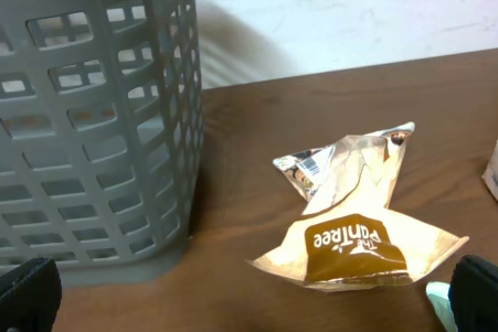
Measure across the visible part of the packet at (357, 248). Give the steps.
Real size ≈ 9.0 cm
Edges: (308, 206), (400, 285)
Size in pixels = √((400 - 308)² + (285 - 206)²) = 121 px
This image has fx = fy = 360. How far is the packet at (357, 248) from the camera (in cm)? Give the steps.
Distance from the camera = focal length × real size / size in pixels = 360 × 9.0 / 121 = 26.8 cm
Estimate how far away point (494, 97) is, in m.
0.504
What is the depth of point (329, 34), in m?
0.595
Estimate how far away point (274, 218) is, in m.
0.347
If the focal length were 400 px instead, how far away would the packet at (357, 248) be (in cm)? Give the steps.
Distance from the camera = focal length × real size / size in pixels = 400 × 9.0 / 121 = 29.8 cm
